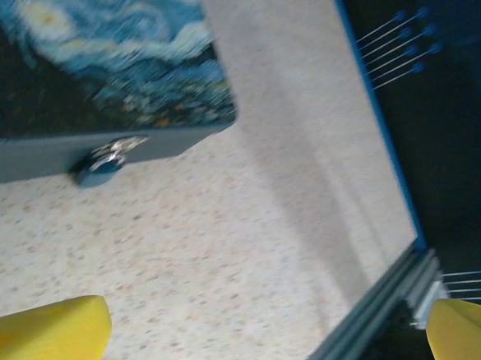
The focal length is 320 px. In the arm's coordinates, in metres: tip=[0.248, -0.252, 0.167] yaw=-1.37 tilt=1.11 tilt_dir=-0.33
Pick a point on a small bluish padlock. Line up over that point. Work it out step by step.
Small bluish padlock: pixel (104, 162)
Going straight down, the gripper lands at: (83, 322)
Gap right in the image ~ -0.019 m (as if seen from straight overhead; perspective puts the point's pixel right of the landing spot)
Gap up in the image ~ 0.091 m
Image right, in the arm's axes = (cos(yaw), sin(yaw)) = (cos(-1.37), sin(-1.37)) = (0.199, -0.980)
Image up, in the arm's axes = (-sin(yaw), cos(yaw)) = (0.980, 0.199)
Move = gap right * image right + gap up * image up = -0.019 * (0.199, -0.980) + 0.091 * (0.980, 0.199) = (0.085, 0.037) m
Goal = tip + move = (0.248, -0.252) + (0.085, 0.037) = (0.333, -0.215) m
Length of the move = sqrt(0.085**2 + 0.037**2) = 0.093 m
Already lined up (within 0.02 m)? 0.093 >= 0.02, so no
